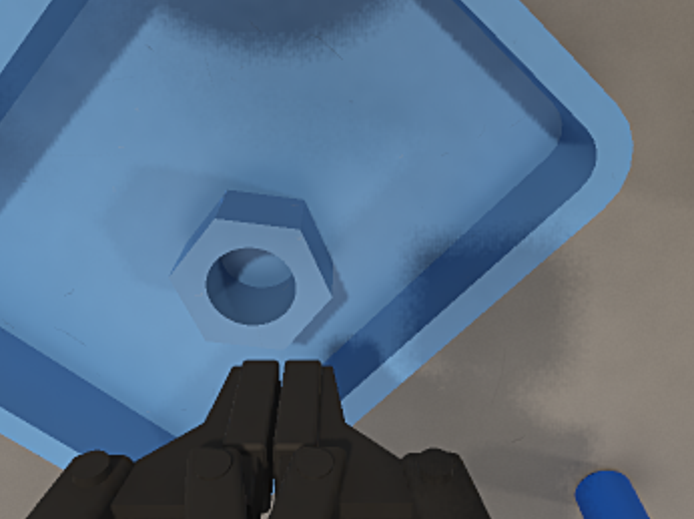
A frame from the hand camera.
so is the nut left of the tool tip or what
Answer in JSON.
Answer: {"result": true}
How far are the tips of the gripper jaws from the tray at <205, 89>? Measure in centimeters. Answer in JSON.
Answer: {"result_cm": 7.1}
Please say if the surface at <672, 165> is on the left or right of the tool. Answer in JSON.
Answer: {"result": "right"}
find the forward offset of the nut from the fingertips along the approach axis
Measure in centimeters. Answer in JSON.
Answer: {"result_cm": 4.8}
In the camera's picture, would you move the gripper up or down to point at the surface at <672, 165>? Answer in JSON.
Answer: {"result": "up"}
